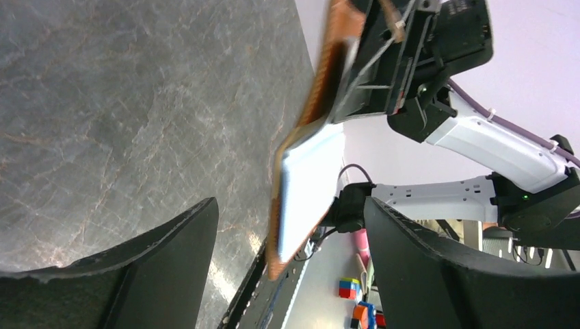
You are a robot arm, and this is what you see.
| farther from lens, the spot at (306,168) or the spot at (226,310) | The spot at (226,310) |
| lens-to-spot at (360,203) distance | 554 millimetres |
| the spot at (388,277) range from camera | 109 millimetres |
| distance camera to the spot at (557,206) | 396 millimetres |
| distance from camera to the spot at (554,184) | 387 millimetres |
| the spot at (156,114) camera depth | 305 millimetres |
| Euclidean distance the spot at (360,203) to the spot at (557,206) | 281 millimetres |
